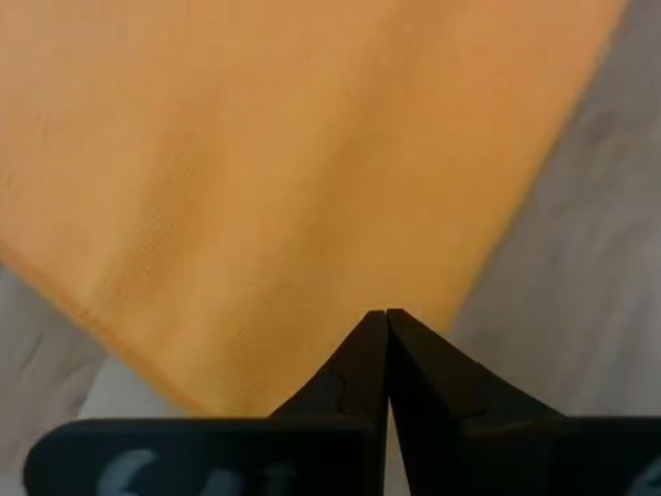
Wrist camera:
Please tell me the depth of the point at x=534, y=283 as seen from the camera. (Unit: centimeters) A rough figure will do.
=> 13 cm
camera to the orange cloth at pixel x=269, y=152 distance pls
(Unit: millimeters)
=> 137 mm
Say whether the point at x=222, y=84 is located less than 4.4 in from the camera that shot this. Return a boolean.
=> false
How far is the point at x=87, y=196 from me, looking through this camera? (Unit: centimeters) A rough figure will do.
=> 14 cm
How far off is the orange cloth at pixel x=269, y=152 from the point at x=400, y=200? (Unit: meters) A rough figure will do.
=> 0.04 m
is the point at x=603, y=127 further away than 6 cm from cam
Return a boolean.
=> true
